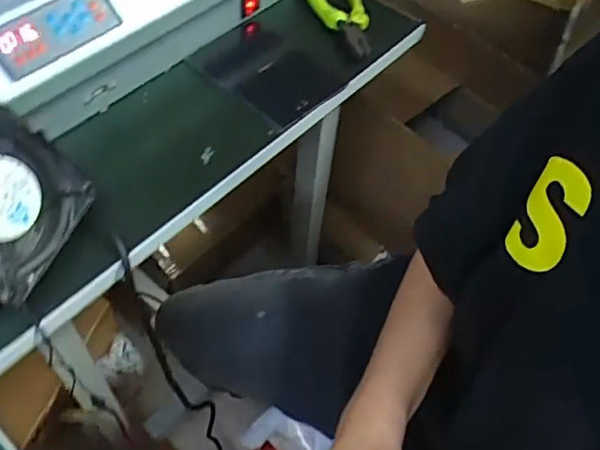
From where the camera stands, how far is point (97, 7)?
0.50m

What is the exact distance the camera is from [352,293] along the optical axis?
0.60 meters

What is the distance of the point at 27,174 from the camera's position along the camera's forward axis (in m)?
0.43

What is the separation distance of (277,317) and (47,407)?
0.61 metres

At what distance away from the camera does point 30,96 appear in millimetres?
482

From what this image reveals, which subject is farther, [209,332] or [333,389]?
[209,332]

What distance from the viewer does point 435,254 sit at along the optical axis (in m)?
0.38

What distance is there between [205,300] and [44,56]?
1.182 ft

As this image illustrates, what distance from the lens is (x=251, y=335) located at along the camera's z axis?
645 millimetres

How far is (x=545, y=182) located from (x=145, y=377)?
1.07 metres

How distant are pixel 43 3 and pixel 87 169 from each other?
5.55 inches

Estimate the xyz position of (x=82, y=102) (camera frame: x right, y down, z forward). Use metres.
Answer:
(-0.205, -0.115, 0.535)

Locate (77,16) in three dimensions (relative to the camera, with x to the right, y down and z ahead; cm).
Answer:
(-19.0, -17.7, 48.4)

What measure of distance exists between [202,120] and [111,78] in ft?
0.32

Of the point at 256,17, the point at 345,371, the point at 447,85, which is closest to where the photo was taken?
the point at 345,371

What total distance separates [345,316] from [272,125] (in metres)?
0.21

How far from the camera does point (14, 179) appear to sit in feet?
1.39

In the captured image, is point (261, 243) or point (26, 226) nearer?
point (26, 226)

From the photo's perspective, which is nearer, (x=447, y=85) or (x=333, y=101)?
(x=333, y=101)

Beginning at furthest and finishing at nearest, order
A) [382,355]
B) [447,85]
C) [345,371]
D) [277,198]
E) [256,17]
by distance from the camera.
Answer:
[277,198]
[447,85]
[256,17]
[345,371]
[382,355]

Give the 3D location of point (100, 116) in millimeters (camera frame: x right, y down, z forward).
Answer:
(-198, -107, 565)

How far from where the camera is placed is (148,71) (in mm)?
573

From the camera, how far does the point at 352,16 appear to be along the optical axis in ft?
2.07
